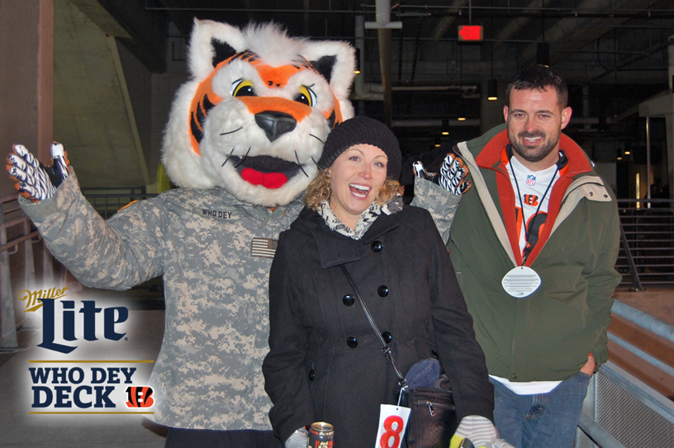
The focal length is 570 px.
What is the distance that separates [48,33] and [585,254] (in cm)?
571

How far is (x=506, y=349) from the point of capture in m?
2.05

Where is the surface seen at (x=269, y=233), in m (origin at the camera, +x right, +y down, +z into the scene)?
(-0.22, 0.03, 1.87)

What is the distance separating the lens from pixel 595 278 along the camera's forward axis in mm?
2162

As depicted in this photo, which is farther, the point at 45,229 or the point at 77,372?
the point at 77,372

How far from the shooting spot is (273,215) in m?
1.90

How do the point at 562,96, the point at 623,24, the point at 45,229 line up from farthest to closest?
the point at 623,24
the point at 562,96
the point at 45,229

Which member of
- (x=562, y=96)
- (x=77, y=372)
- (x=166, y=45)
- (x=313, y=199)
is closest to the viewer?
(x=313, y=199)

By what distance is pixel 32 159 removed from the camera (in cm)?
137

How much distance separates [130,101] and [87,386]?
910cm

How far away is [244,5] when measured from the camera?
11.0 meters

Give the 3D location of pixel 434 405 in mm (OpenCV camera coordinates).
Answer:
(262, 487, 1531)

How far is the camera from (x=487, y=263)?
6.85ft

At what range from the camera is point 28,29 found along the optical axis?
5.58 metres

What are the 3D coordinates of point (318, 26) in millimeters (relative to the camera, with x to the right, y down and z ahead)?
(-399, -4227, 12203)

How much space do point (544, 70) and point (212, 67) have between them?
122 centimetres

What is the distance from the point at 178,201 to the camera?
189cm

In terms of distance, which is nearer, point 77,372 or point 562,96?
point 562,96

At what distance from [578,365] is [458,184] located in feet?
2.65

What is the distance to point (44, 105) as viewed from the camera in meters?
5.69

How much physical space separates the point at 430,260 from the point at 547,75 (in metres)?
0.92

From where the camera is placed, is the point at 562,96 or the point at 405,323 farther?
the point at 562,96

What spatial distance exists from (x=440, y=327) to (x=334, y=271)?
13.9 inches
